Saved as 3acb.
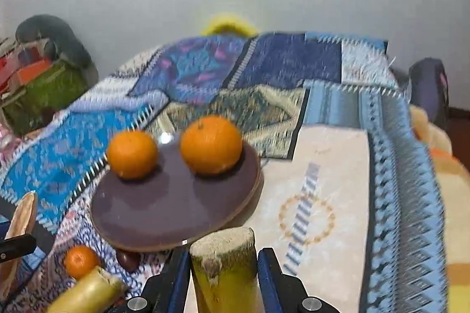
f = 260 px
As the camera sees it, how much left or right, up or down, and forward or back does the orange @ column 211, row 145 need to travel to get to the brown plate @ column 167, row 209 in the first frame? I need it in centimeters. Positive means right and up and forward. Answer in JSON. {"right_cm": -4.6, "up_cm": -6.4, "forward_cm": 1.0}
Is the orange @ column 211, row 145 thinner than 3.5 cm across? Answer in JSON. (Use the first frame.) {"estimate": false}
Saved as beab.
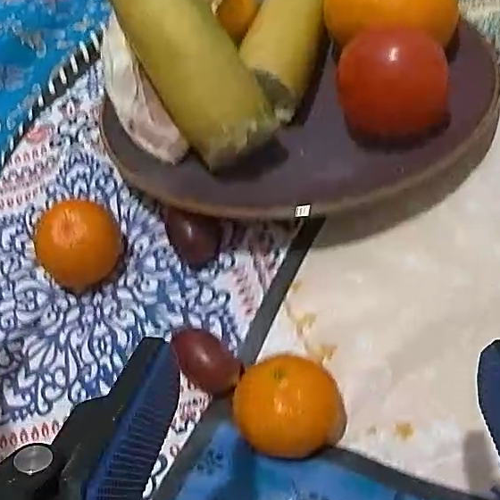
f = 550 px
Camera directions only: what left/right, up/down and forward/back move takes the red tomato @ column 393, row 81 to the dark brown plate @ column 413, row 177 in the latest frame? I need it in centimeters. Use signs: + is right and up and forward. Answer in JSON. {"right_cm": 0.7, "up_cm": -3.8, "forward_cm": -0.5}
